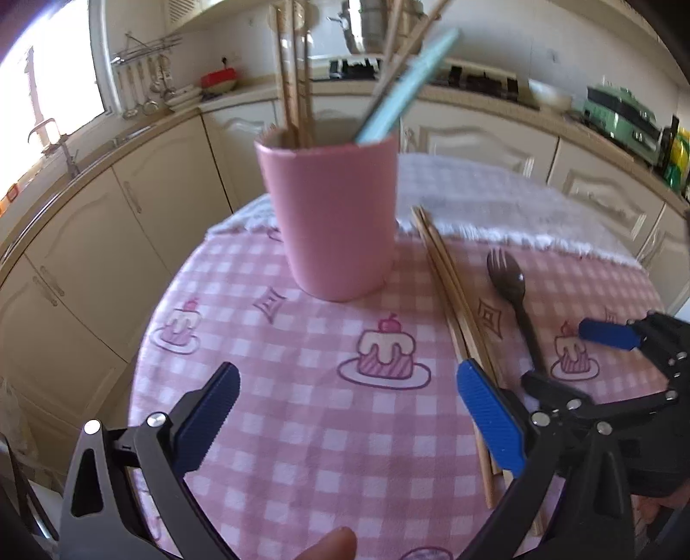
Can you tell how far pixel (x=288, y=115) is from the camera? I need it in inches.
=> Looks like 5.8 in.
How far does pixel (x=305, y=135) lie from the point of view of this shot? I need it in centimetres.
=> 15.3 cm.
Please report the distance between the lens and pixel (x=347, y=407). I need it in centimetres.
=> Somewhere near 14.0 cm.
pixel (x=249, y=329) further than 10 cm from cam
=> yes
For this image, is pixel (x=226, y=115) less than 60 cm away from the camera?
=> no
